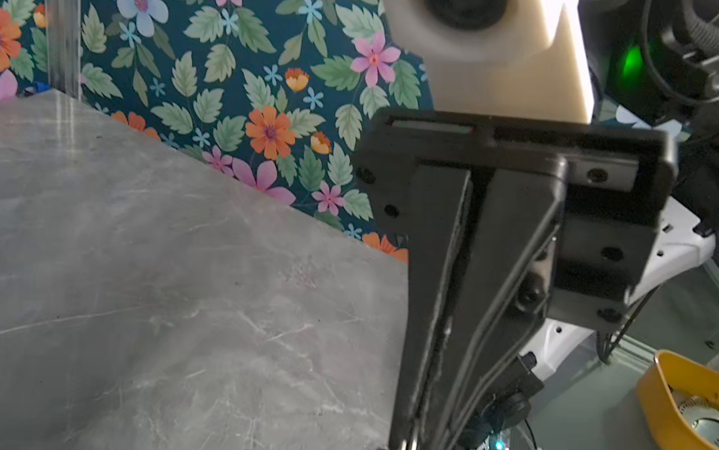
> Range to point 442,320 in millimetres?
122
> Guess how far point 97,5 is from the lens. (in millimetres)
724
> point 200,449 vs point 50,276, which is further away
point 50,276
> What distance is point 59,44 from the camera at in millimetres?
746
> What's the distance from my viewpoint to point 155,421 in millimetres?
414
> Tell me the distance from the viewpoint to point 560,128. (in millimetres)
139
